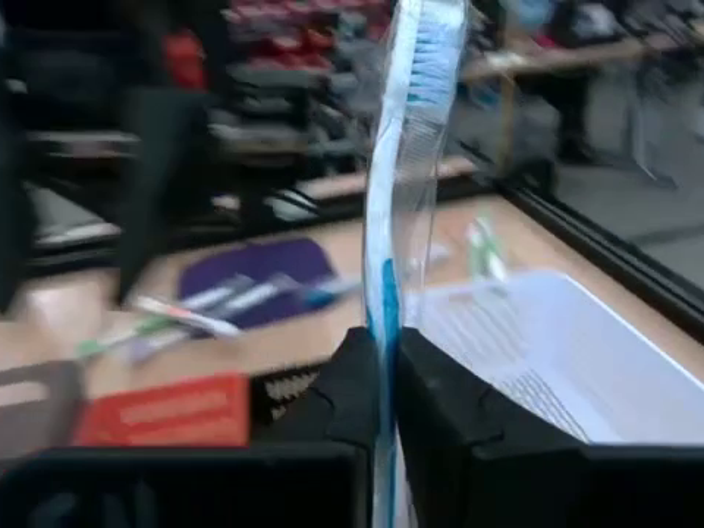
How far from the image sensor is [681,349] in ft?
1.336

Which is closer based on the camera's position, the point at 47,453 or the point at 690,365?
the point at 47,453

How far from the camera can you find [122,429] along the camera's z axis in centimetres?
34.4

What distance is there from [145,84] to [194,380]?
23.1cm

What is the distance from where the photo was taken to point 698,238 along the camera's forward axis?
7.141 feet

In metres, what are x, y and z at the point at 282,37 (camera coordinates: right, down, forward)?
(-0.304, -0.982, 2.036)

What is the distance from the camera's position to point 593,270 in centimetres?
52.2

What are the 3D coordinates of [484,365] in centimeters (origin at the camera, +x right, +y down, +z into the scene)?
(10.8, 8.4, 39.2)

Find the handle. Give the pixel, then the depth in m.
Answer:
(379, 317), 0.100 m

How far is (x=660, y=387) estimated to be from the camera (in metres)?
0.280

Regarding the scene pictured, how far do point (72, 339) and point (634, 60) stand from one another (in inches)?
119.05

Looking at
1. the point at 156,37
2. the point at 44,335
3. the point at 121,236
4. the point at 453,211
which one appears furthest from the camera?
the point at 453,211

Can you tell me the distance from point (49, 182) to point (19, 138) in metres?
0.023

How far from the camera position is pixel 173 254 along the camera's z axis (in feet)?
2.133

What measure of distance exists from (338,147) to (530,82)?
4.392 feet

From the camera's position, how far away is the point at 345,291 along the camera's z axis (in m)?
0.526

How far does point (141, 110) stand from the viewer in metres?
0.166

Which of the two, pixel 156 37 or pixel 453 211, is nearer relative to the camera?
pixel 156 37
